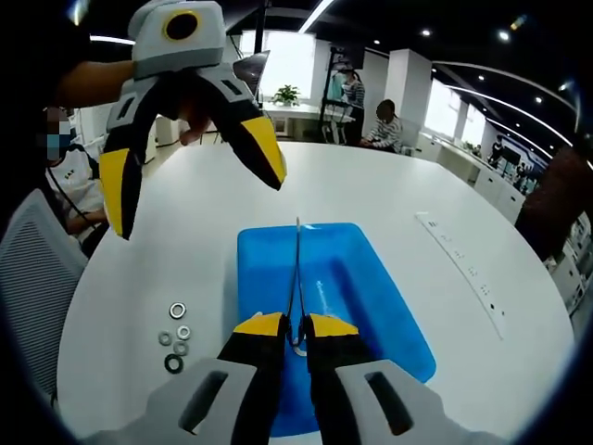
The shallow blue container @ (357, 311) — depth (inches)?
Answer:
6.8
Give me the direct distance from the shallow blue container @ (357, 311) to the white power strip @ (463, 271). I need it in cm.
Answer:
21.5
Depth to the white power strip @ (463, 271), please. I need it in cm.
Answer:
22.4
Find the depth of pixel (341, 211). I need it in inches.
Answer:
12.5
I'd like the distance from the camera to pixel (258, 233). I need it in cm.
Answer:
17.9
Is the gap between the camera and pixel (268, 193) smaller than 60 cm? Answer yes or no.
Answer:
Yes.
